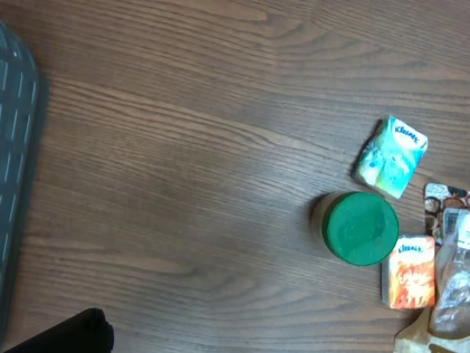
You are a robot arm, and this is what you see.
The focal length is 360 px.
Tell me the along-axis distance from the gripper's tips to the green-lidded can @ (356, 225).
20.4 centimetres
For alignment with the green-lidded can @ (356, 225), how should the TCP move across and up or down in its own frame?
6.1 centimetres right and 8.4 centimetres down
